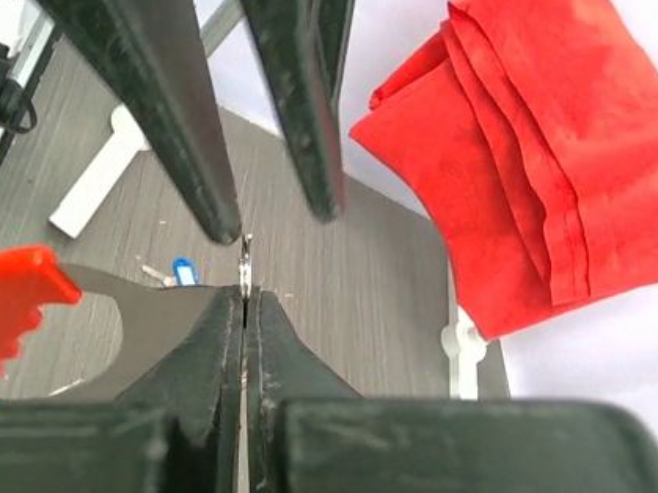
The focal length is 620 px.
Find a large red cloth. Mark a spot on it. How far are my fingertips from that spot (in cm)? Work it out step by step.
Where the fingertips would meet: pixel (244, 302), depth ≈ 14.9 cm
Large red cloth: pixel (561, 170), depth ≈ 54.2 cm
Forward = object depth − fingertip depth = 54.2 − 14.9 = 39.3 cm
Right of the fingertips ≈ 27.4 cm
Down from the fingertips ≈ -6.9 cm
Total distance = √(forward² + right² + down²) = √(39.3² + 27.4² + (-6.9)²) = 48.4 cm
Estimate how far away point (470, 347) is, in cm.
79.6
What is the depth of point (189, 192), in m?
0.139
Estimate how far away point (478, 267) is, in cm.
63.9
